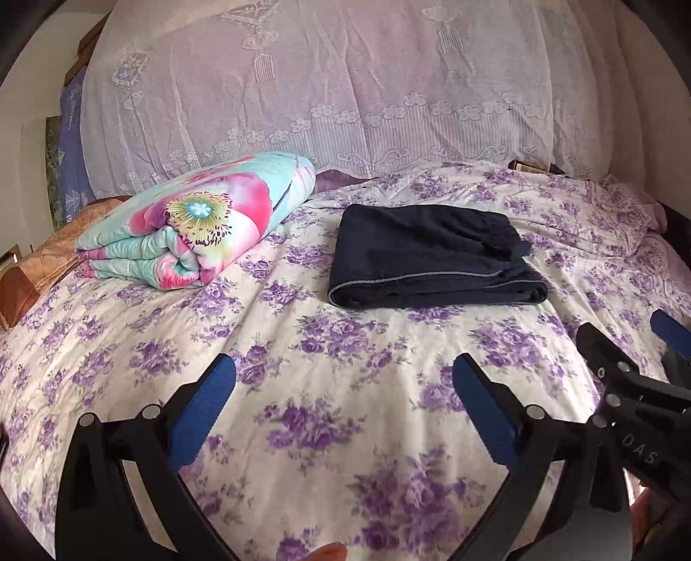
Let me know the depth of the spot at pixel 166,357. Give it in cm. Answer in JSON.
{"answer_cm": 19}
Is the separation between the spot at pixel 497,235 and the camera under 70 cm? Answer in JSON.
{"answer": true}
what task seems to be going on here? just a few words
folding laundry
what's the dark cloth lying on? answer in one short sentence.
it's lying on a bed sheet with purple flowers.
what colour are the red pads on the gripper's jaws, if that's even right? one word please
blue
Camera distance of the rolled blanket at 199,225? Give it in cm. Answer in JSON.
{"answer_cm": 27}
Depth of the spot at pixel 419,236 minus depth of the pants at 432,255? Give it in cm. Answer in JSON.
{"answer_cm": 5}
